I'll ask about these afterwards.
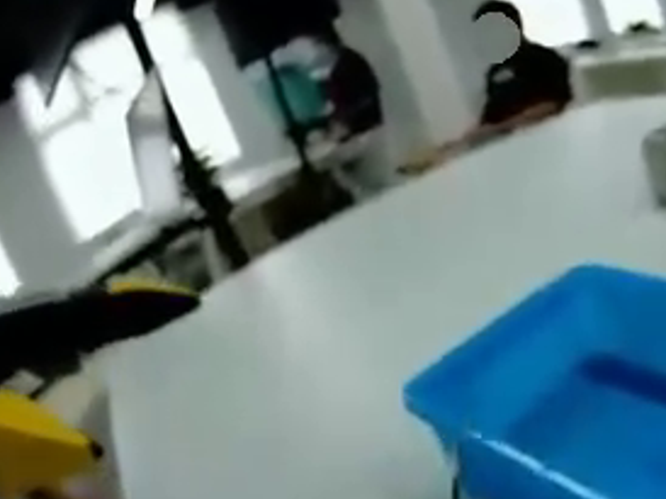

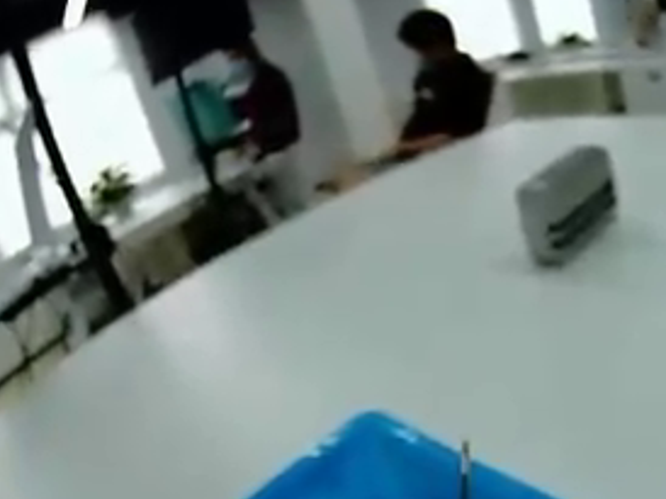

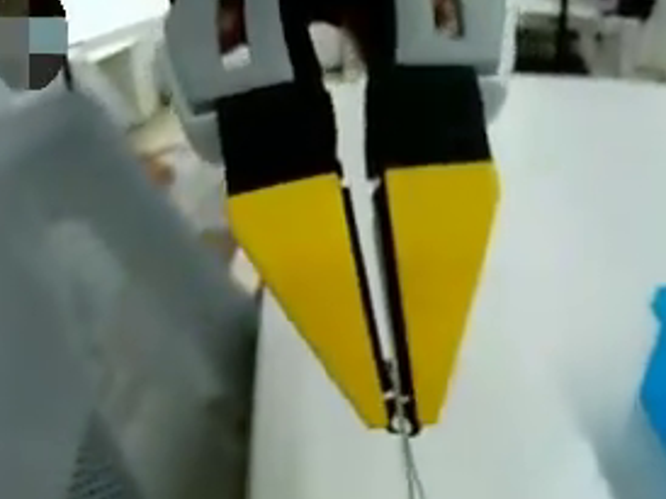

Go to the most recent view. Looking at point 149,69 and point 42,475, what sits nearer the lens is point 42,475.
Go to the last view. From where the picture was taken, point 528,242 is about 30 centimetres away.
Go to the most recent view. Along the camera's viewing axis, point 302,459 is 19 centimetres out.
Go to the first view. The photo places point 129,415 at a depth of 45 centimetres.
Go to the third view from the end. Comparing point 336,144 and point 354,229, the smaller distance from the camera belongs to point 354,229.
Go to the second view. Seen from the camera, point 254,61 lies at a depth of 237 centimetres.
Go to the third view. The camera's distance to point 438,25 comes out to 10 centimetres.
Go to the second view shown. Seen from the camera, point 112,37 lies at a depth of 363 centimetres.
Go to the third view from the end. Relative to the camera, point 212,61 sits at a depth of 396 centimetres.
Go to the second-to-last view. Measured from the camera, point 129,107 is 377 centimetres away.
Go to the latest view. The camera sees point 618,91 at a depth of 63 centimetres.
